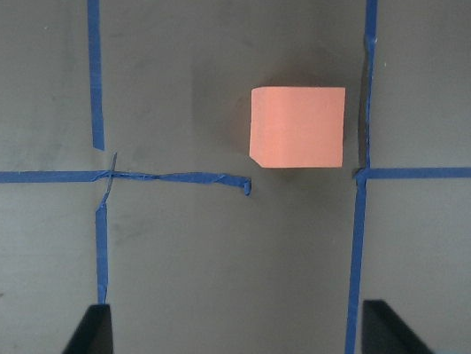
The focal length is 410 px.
Q1. is the orange block left of the jaws
A1. no

Q2. Hand frame: the orange block's up/down offset from the tool axis? A rough figure will do.
A2. 7 cm up

Q3. how far forward must the claw go to be level with the orange block
A rough figure will do.
A3. 15 cm

